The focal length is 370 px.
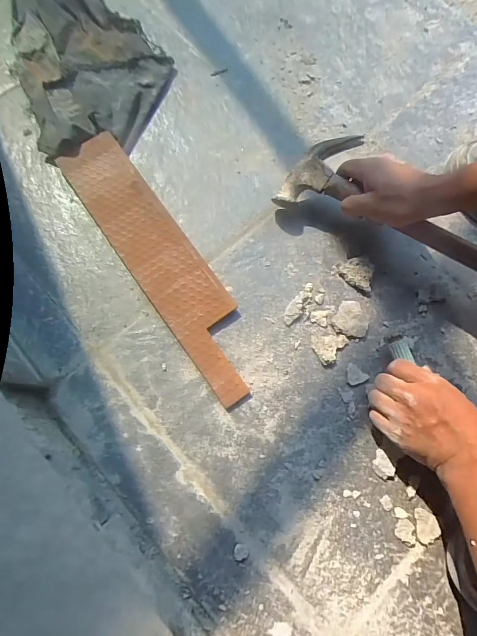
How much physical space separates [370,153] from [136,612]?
1.970 ft

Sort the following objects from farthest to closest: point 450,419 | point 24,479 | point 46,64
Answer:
point 46,64 → point 450,419 → point 24,479

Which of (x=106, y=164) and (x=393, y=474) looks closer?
(x=393, y=474)

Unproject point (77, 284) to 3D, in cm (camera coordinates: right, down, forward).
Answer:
(-20.6, -4.3, 47.3)

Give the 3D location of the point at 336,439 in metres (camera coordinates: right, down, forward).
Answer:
(0.114, 0.141, 0.427)

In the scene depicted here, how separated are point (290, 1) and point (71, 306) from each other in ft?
2.038

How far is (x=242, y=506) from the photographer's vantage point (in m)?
0.404

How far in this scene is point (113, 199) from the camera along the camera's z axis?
490 millimetres

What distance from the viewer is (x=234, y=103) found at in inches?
22.06

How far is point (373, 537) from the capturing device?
0.400m

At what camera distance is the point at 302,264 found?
0.488 metres

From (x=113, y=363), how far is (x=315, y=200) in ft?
1.119

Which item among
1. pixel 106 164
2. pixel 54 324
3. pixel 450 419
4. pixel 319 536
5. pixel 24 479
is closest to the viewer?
pixel 24 479

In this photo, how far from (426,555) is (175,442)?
0.297 meters

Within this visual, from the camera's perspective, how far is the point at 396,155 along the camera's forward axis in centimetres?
54.8

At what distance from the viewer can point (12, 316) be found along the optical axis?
1.488 feet

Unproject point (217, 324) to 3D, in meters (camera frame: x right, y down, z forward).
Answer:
(-0.026, 0.008, 0.462)

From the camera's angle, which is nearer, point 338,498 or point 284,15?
point 338,498

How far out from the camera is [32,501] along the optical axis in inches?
9.85

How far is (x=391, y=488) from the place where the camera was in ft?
1.358

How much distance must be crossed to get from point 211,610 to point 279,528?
0.337 feet

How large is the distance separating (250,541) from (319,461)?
113 millimetres

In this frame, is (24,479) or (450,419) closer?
(24,479)
